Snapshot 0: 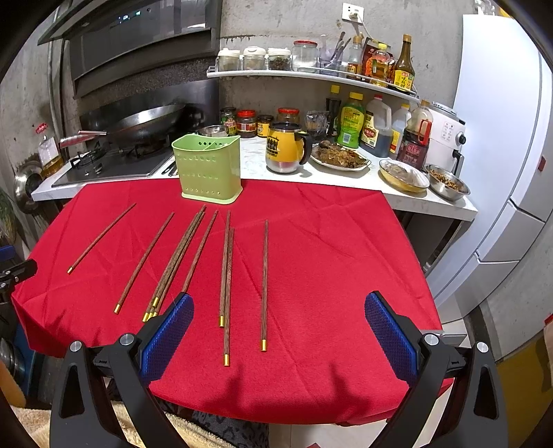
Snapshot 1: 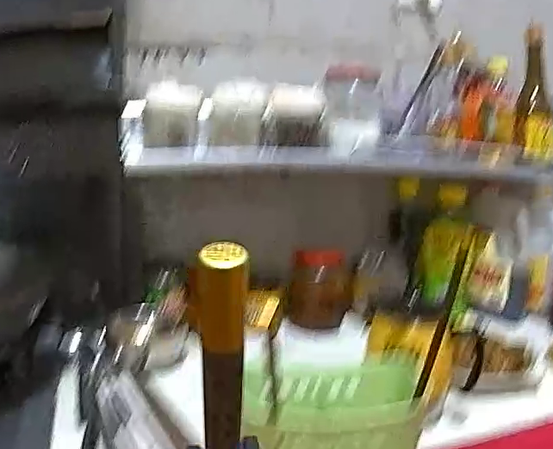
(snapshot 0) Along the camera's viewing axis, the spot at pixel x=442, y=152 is 59.9 centimeters out.
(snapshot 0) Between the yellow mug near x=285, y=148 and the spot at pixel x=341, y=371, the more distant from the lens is the yellow mug near x=285, y=148.
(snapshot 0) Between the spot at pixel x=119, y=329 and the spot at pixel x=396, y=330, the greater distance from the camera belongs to the spot at pixel x=119, y=329.
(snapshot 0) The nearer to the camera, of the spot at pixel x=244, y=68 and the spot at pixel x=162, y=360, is the spot at pixel x=162, y=360.
